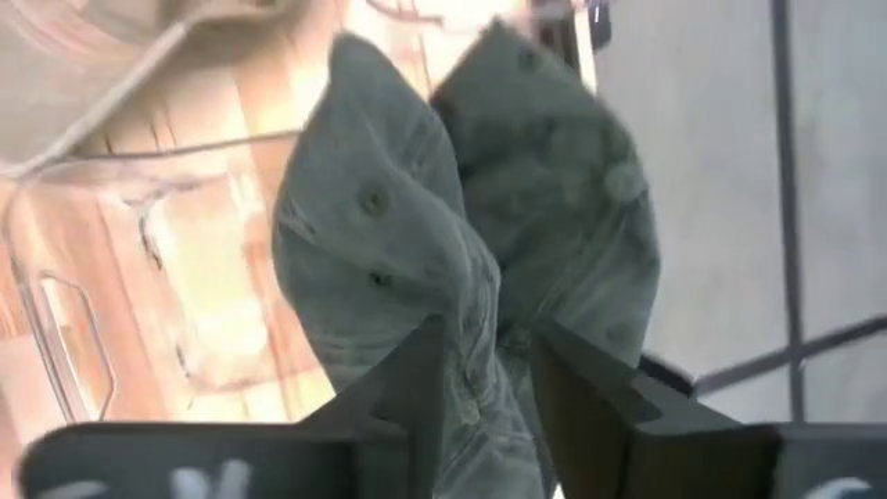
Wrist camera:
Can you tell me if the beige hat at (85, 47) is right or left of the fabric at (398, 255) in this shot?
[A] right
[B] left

[B]

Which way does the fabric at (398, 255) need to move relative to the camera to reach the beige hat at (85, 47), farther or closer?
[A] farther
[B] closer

[A]

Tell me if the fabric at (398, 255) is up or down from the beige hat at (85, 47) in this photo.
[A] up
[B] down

[B]

